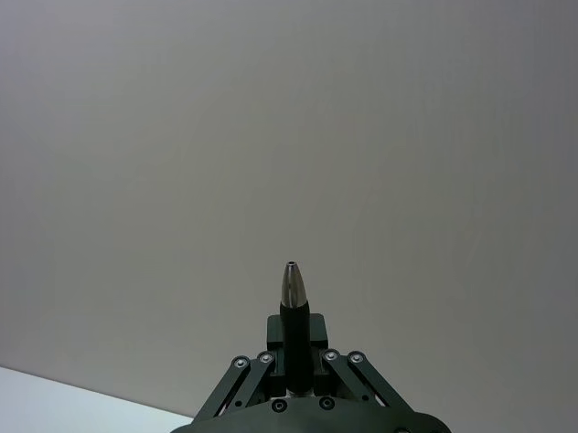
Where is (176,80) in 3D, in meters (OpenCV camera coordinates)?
(-0.106, -0.128, 0.337)

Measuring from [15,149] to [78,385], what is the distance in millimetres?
365

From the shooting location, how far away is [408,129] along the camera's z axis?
0.26 metres

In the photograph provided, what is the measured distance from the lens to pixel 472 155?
0.25 meters

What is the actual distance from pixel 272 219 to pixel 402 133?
13.4 cm

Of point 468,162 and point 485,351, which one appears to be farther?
point 485,351

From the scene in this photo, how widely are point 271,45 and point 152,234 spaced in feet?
0.78

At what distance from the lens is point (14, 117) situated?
45.0 centimetres

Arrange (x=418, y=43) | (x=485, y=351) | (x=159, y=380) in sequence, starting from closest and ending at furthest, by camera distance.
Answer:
(x=418, y=43)
(x=485, y=351)
(x=159, y=380)

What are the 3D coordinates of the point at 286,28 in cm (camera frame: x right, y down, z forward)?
(-0.2, -14.8, 28.1)

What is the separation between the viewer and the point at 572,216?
0.23 m

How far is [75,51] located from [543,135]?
0.44m

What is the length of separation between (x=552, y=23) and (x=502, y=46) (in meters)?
0.03

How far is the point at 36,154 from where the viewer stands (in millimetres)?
450

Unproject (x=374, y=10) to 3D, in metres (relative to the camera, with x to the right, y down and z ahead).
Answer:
(0.060, -0.145, 0.251)

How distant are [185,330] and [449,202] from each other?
0.32 meters

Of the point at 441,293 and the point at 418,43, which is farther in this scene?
the point at 441,293

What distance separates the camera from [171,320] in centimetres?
42.4

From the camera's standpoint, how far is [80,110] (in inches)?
15.73

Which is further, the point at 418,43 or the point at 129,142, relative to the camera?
the point at 129,142

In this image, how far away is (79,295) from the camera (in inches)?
19.18

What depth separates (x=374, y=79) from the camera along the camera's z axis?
0.26 meters

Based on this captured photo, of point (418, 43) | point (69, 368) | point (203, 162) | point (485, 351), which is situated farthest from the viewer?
point (69, 368)
